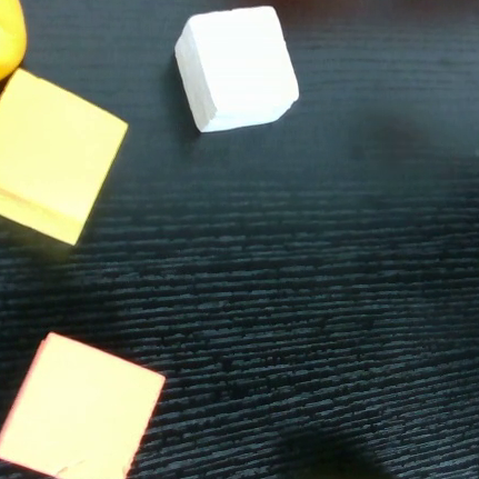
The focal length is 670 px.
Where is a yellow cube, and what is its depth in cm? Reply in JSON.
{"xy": [40, 158], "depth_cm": 20.1}
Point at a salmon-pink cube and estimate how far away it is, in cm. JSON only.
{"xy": [75, 427], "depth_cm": 19.0}
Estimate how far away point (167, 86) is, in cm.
26.1
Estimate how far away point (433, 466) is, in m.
0.274
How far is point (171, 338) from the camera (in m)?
0.244
